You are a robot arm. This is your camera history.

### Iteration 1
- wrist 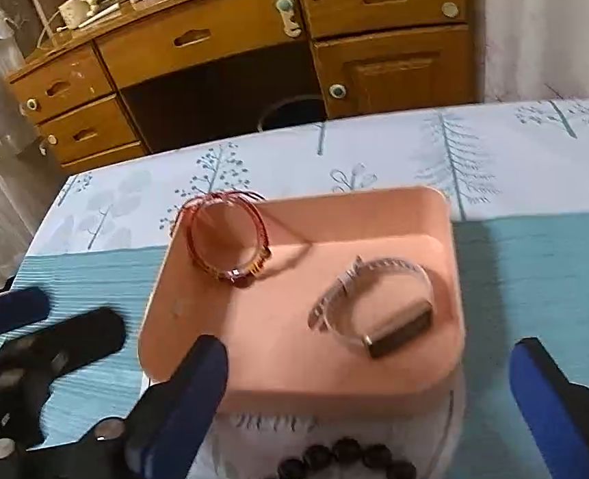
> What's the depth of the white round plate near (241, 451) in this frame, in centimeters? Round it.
21 cm
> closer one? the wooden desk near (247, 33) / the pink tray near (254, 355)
the pink tray
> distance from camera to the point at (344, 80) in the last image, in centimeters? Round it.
91 cm

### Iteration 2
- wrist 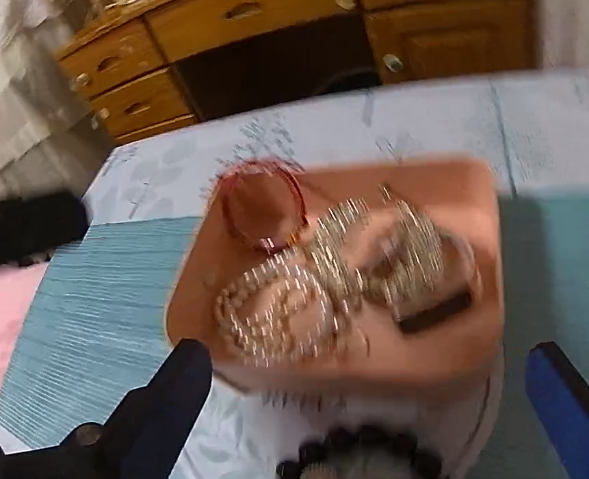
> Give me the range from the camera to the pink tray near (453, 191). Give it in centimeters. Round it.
24 cm
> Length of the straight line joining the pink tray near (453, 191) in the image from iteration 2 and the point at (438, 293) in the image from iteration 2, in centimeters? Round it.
7 cm
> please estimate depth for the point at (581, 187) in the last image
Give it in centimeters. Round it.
23 cm
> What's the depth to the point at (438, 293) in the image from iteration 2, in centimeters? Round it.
21 cm
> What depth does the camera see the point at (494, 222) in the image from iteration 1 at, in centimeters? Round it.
26 cm
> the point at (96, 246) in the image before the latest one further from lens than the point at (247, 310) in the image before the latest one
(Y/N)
Y
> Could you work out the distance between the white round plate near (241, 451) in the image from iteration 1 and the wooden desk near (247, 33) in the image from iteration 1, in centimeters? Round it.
86 cm
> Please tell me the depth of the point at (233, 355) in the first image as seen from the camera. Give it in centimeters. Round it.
25 cm
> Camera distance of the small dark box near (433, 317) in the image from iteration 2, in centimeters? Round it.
21 cm
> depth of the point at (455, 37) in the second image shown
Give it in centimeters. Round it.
79 cm
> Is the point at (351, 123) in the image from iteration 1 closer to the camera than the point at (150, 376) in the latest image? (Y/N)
N
